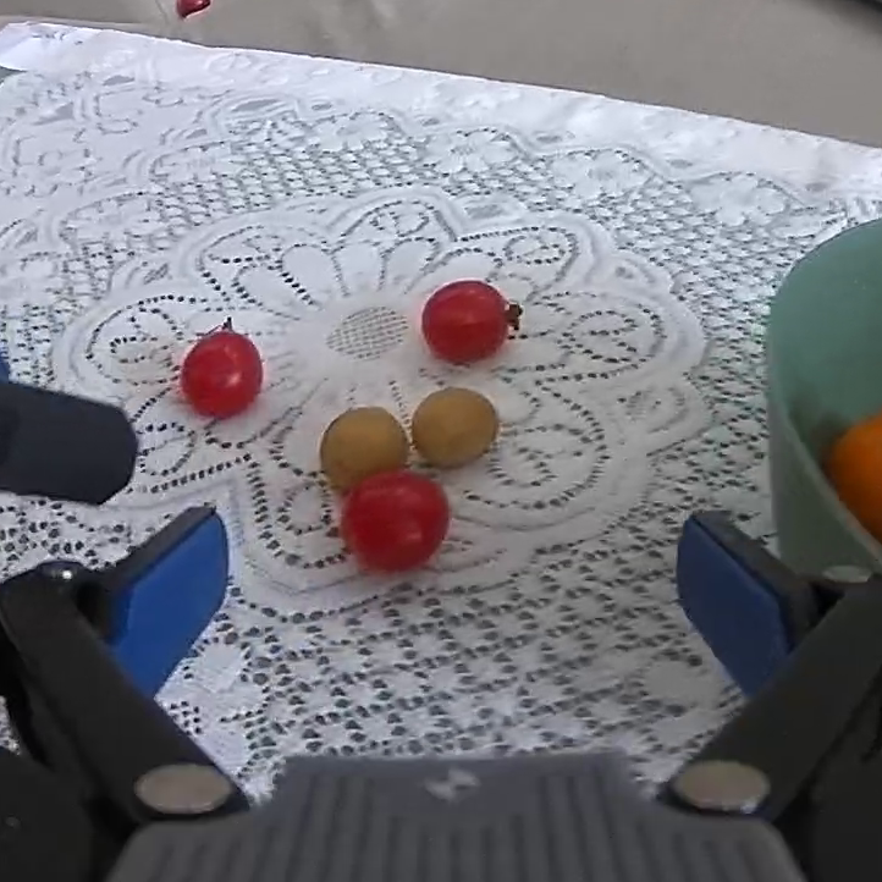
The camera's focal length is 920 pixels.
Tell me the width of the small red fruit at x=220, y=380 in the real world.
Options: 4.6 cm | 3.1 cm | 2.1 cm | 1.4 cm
3.1 cm
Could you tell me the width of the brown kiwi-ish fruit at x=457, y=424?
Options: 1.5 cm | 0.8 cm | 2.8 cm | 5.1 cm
2.8 cm
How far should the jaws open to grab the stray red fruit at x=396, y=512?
3.2 cm
